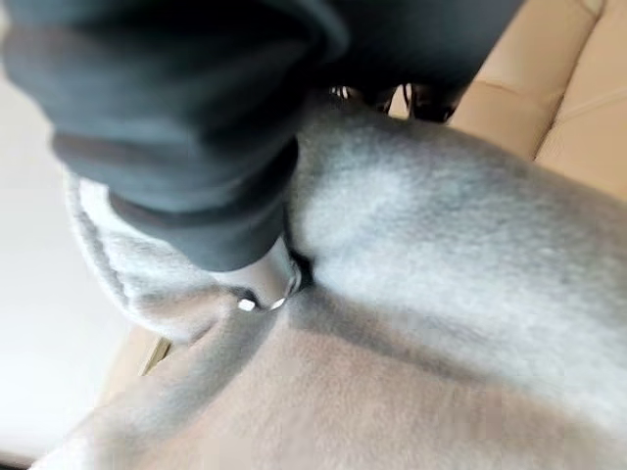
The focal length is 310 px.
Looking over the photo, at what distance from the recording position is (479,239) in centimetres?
8.8

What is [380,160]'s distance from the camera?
3.52 inches

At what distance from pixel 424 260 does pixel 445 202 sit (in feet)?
0.06

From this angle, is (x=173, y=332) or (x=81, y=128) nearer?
(x=81, y=128)

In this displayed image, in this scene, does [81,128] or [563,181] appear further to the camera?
[563,181]

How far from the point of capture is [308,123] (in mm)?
93

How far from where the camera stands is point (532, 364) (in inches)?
3.50

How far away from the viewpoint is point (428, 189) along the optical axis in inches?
3.51

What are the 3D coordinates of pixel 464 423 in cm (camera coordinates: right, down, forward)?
(4.9, 5.2, 9.2)

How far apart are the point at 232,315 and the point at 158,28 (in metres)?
0.08

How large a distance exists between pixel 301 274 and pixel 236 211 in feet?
0.16

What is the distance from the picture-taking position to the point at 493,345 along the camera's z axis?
0.305 feet

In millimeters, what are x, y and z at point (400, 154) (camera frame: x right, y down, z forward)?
(29, -27, 89)

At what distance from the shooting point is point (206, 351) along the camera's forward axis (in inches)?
4.08

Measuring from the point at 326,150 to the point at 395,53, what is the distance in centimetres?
3.0

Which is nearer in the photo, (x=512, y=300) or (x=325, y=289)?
(x=512, y=300)

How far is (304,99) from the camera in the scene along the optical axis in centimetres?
7.2
